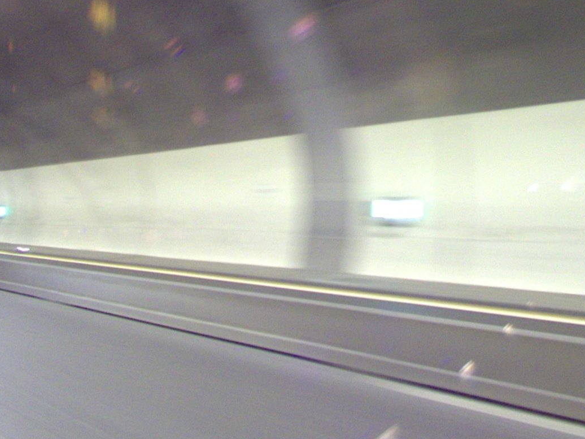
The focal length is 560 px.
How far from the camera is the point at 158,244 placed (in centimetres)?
1636

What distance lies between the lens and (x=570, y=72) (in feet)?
27.7

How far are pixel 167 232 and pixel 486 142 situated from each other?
9.65 meters

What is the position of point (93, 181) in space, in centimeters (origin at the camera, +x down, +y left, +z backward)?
(-126, 665, -1898)

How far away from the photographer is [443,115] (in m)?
10.1

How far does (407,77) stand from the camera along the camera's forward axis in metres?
10.2

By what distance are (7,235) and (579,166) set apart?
2227 centimetres

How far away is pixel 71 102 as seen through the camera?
17.5m

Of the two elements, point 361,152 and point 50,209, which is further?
point 50,209

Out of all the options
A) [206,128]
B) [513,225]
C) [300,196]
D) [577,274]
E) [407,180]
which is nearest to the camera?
[577,274]

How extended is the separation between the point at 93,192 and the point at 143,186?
119 inches

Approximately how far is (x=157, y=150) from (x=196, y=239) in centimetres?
290

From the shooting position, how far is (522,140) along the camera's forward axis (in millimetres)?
9262

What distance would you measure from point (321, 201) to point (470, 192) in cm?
349

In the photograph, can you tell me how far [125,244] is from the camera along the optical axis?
17.5 metres

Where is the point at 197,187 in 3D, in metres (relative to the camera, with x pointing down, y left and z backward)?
(-0.85, 2.57, -15.28)

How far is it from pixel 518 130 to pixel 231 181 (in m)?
7.33

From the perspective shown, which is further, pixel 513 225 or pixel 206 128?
pixel 206 128

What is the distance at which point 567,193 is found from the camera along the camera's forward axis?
8.89 meters

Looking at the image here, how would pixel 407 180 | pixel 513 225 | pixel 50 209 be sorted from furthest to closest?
pixel 50 209
pixel 407 180
pixel 513 225

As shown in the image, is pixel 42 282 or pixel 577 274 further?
pixel 42 282

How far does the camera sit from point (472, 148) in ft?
32.4

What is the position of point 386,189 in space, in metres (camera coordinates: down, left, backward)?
(-0.58, -1.88, -11.19)
